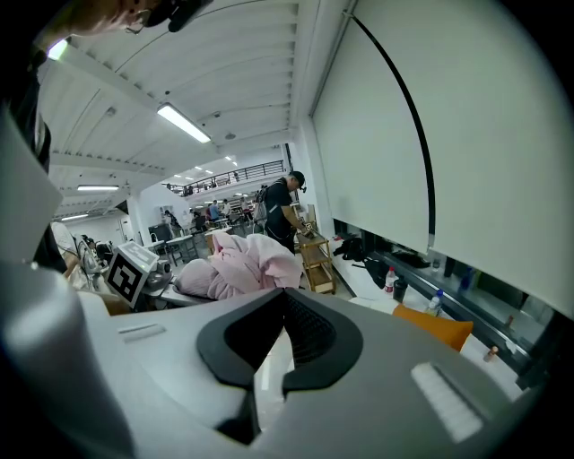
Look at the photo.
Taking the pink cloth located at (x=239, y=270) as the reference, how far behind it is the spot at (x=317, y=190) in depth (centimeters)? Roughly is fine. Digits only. 204
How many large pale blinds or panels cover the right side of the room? There are two of them, separated by a dark gap.
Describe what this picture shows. A wide-angle view past a gripper shows a pale pink cloth in a busy workshop-like room, with a person in dark clothes standing behind it, large pale panels on the right and more people in the background.
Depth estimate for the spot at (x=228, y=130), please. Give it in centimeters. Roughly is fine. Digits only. 240
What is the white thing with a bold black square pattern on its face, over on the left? It is a box-like block with a black-and-white printed marker on it.
